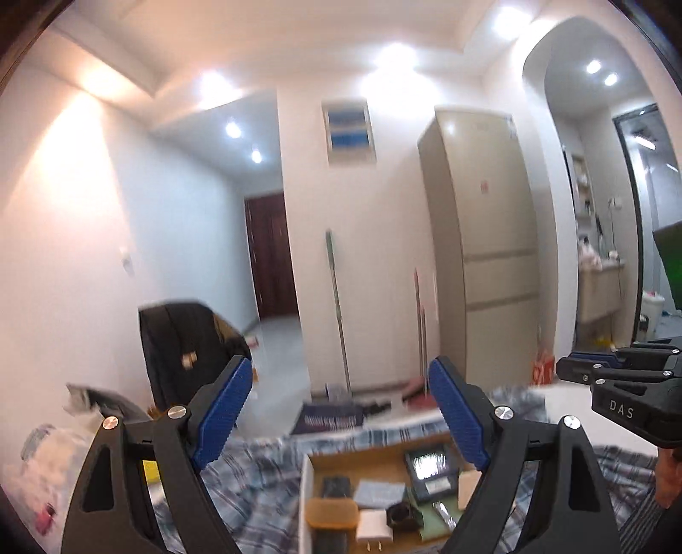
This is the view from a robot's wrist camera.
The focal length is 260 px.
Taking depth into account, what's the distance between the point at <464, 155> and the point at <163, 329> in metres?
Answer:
1.85 m.
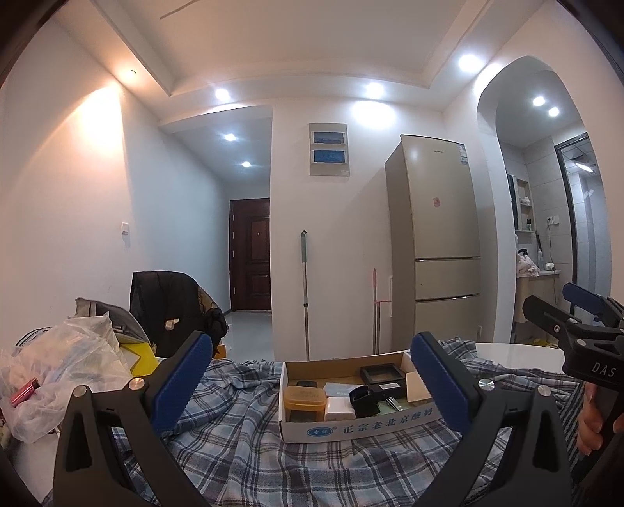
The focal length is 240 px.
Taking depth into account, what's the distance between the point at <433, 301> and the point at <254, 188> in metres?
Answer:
3.99 m.
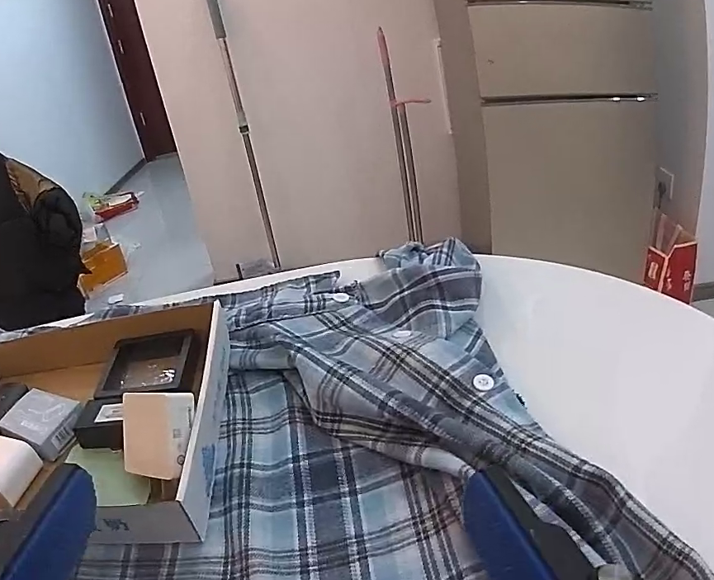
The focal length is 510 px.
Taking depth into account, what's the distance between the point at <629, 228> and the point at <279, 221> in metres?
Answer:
1.18 m.
